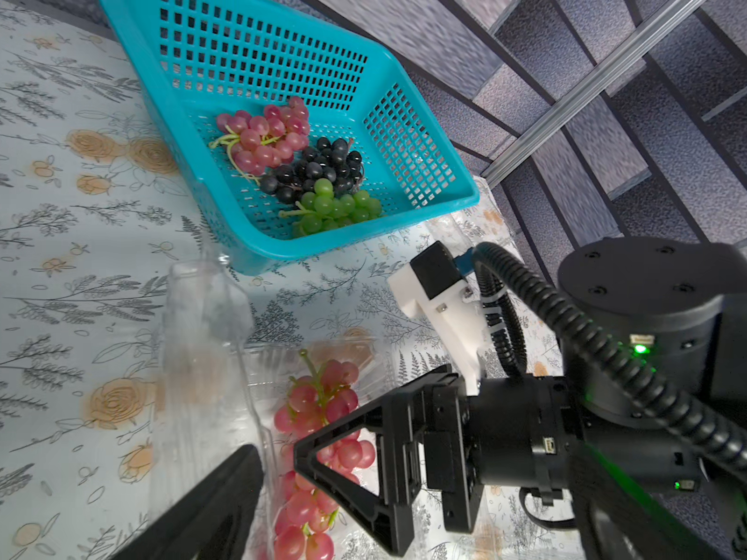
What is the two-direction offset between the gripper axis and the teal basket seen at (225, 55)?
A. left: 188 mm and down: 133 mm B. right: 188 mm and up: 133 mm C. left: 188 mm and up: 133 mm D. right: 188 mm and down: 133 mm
C
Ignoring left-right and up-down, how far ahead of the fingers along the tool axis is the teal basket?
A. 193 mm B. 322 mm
B
